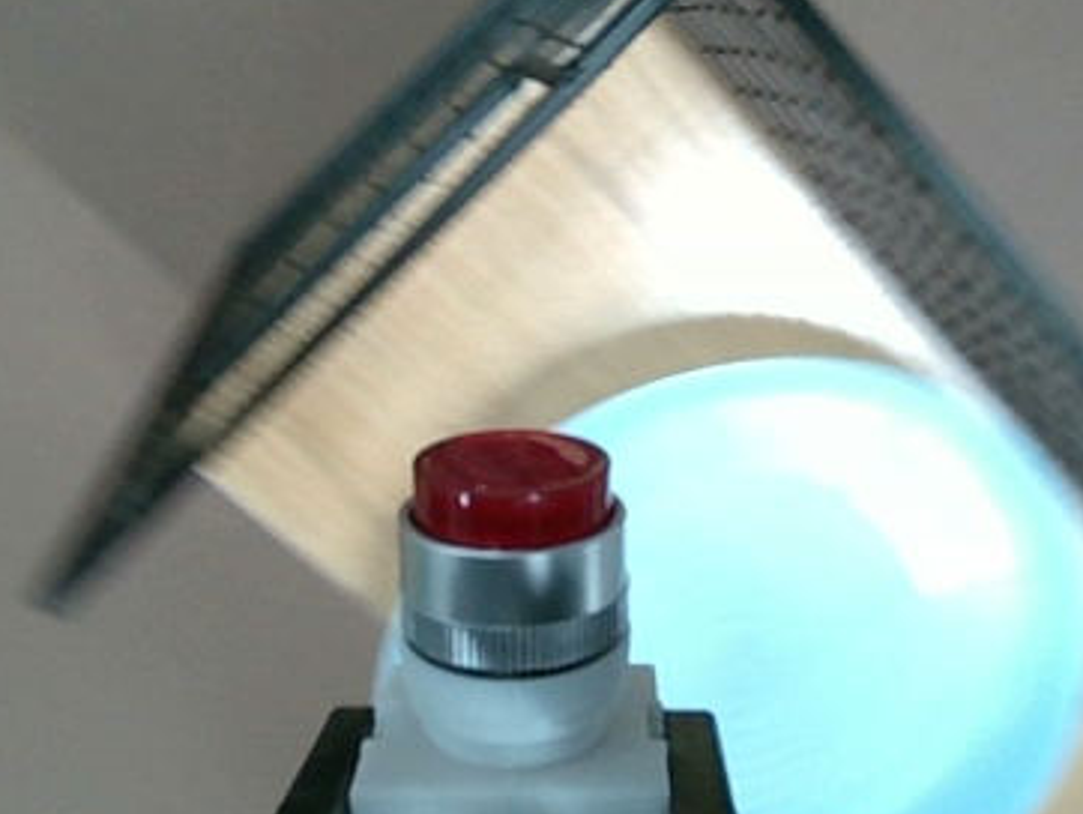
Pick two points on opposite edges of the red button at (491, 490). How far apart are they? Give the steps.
Physical size ~ 2.2 cm
Edge pixels: (417, 490), (608, 490)
Size in pixels = 608 - 417 = 191 px
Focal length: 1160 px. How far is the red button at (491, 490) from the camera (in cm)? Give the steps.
Distance from the camera = focal length * physical size / size in pixels = 1160 * 2.2 / 191 = 13.4 cm
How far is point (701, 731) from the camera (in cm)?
15.2
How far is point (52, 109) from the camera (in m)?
0.394
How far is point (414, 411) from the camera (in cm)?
27.9
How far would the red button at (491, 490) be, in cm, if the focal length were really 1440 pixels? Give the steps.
Distance from the camera = focal length * physical size / size in pixels = 1440 * 2.2 / 191 = 16.6 cm
